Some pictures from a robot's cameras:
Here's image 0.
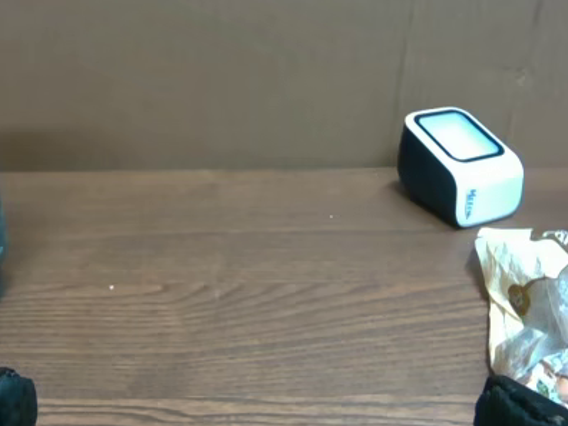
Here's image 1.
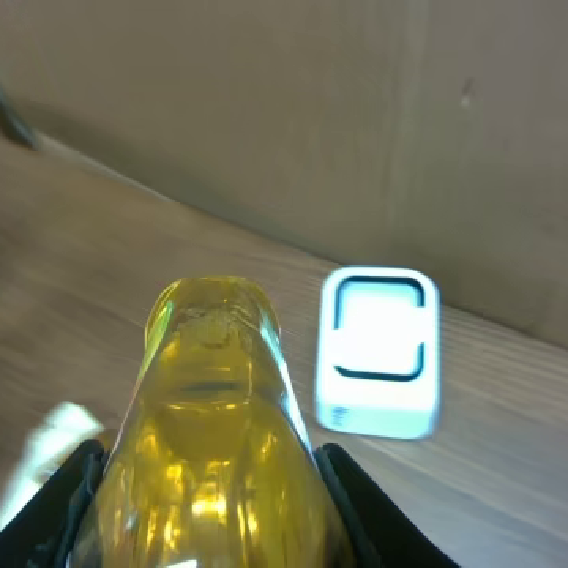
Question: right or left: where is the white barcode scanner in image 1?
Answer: right

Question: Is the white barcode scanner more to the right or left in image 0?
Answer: right

